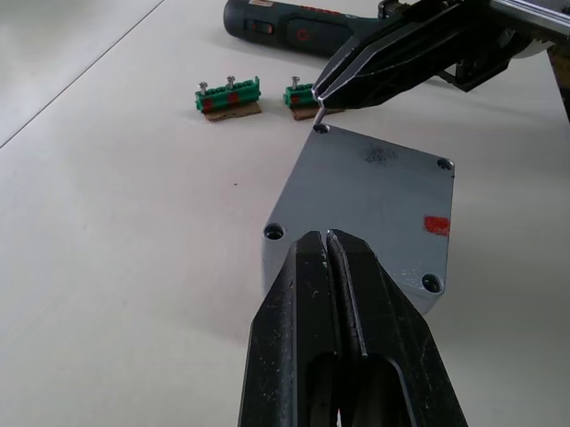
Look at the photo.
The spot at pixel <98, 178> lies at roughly twenty-three centimetres from the camera.
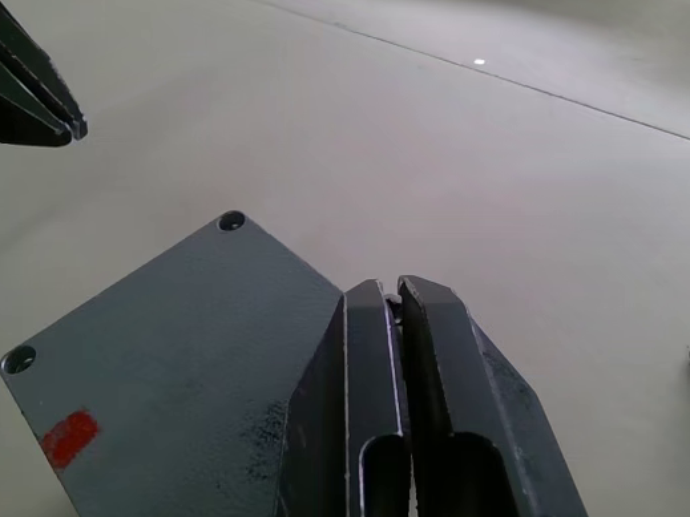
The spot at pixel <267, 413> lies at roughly ten centimetres from the camera.
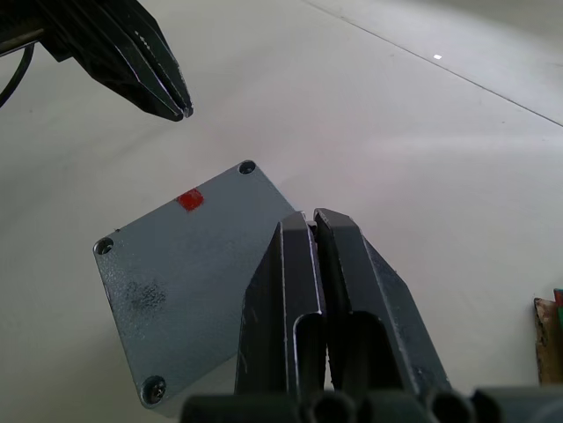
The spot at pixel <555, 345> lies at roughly fourteen centimetres from the camera.
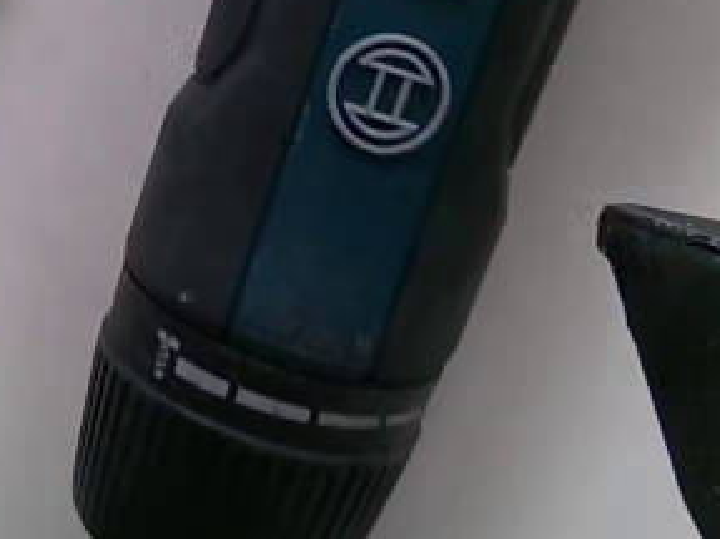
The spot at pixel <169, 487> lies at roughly eleven centimetres from the camera.
